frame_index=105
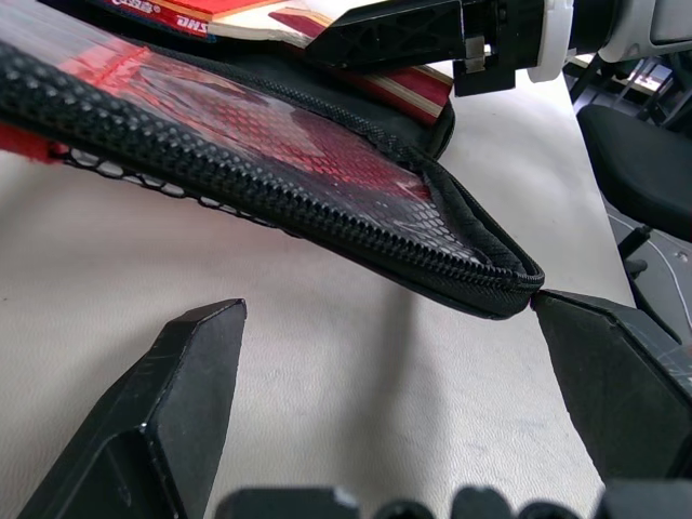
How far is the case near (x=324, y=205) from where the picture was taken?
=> Around 73 mm.
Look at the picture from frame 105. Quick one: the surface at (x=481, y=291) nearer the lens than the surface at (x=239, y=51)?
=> yes
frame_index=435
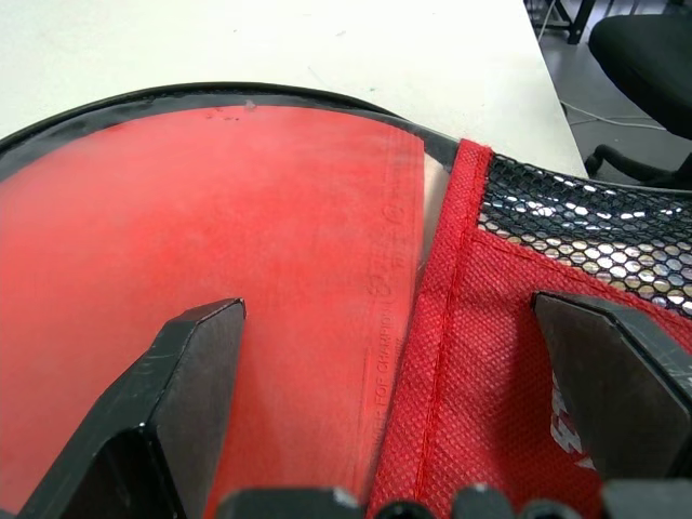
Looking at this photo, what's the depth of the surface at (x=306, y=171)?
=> 144 mm or so.
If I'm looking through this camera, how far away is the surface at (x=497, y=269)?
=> It's 114 mm away.
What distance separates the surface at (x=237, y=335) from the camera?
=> Around 103 mm.
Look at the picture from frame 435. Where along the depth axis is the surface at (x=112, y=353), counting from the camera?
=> Depth: 102 mm.
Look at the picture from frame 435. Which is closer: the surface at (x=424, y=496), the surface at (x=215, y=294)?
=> Closer: the surface at (x=424, y=496)
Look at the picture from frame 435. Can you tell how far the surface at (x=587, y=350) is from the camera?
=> 81 mm, roughly.
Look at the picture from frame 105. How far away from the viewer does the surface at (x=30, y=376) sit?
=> Looks like 94 mm.
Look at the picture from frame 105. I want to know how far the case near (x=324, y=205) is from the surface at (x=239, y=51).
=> Straight line: 140 mm.
